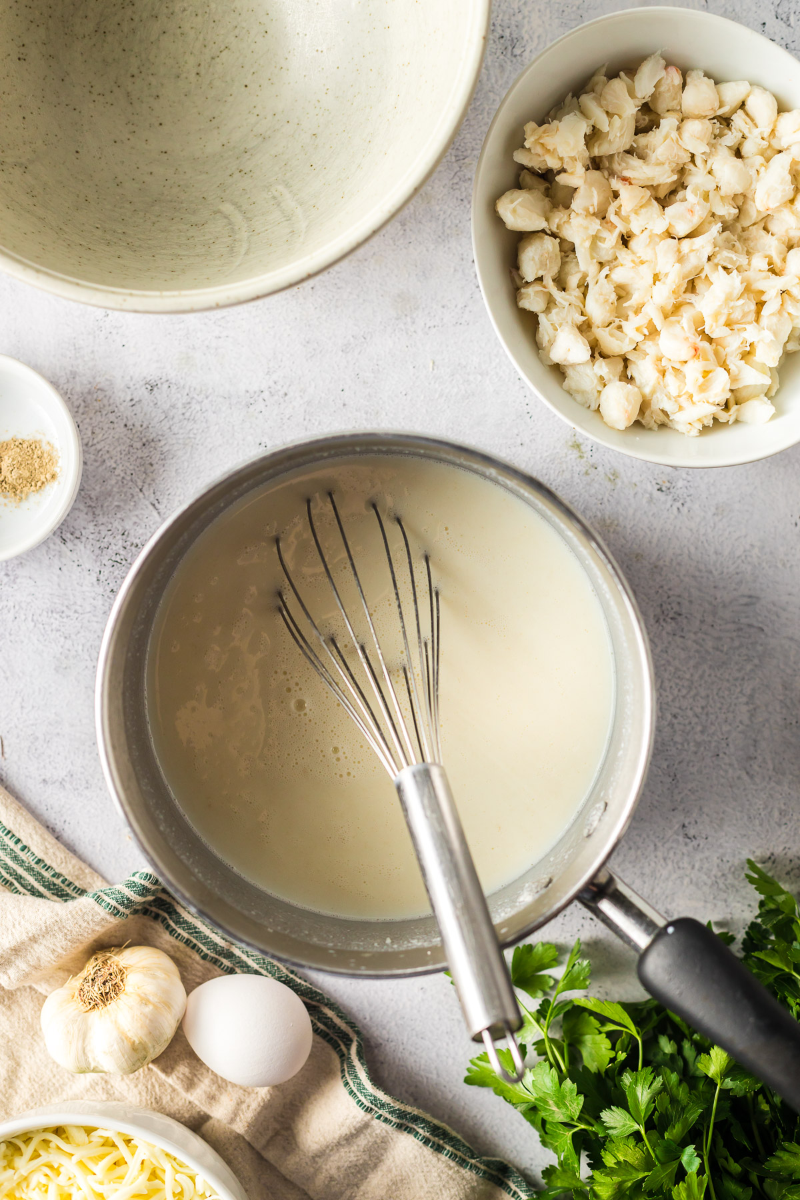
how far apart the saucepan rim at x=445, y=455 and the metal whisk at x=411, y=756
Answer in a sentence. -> From the saucepan rim at x=445, y=455 to the metal whisk at x=411, y=756 it is 12.3 cm.
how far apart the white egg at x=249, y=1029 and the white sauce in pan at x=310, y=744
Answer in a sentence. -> From the white egg at x=249, y=1029 to the white sauce in pan at x=310, y=744 it is 12.4 cm.
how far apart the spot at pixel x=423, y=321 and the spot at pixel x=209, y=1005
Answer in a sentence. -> From the spot at pixel x=423, y=321 to the spot at pixel x=209, y=1005 it is 30.8 cm.
